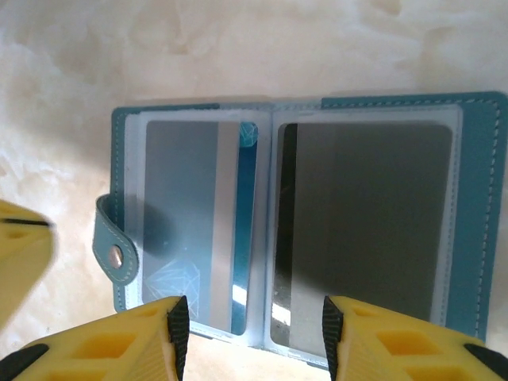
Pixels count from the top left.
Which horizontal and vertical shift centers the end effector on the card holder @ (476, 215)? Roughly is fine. 72mm right and 22mm up
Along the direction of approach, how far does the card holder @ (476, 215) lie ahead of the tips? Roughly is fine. 19mm
